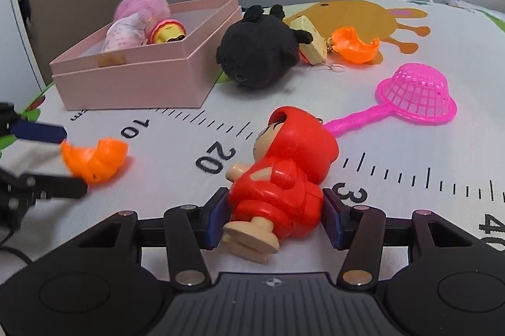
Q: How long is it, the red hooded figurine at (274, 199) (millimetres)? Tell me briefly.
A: Around 70 mm long.
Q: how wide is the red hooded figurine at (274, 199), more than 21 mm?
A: Yep
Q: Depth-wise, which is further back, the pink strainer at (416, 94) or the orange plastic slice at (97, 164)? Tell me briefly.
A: The pink strainer, I'd say.
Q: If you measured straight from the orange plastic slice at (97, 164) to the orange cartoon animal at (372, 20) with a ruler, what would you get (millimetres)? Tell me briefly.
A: Roughly 387 mm.
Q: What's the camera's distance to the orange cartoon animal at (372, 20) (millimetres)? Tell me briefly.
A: About 380 mm from the camera.
